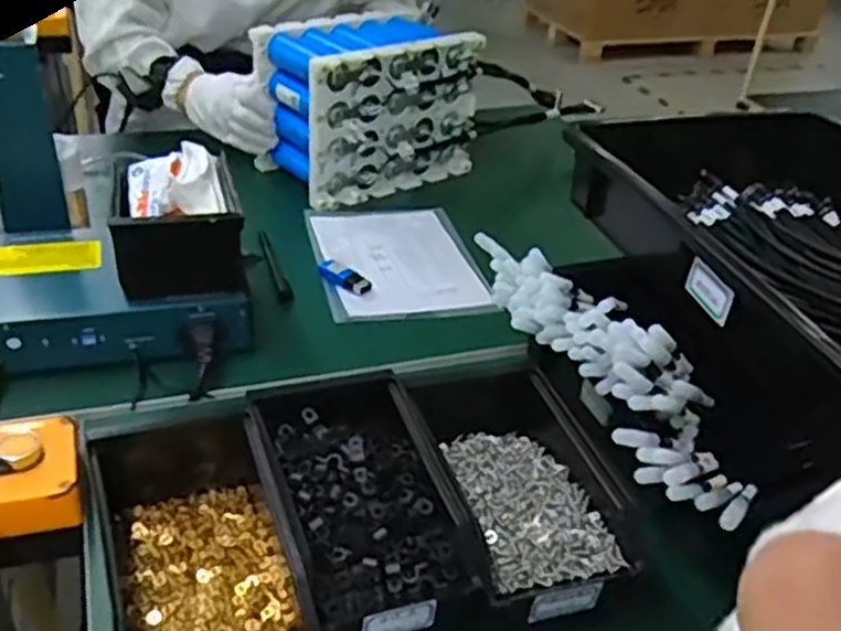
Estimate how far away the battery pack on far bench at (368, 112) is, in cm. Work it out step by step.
Edges: (250, 41), (486, 41)
Physical span ~ 28.8 cm
Span in pixels = 486 - 250 = 236 px
Focal length ~ 820 px
Depth = focal length * physical span / span in pixels = 820 * 28.8 / 236 = 100.1 cm
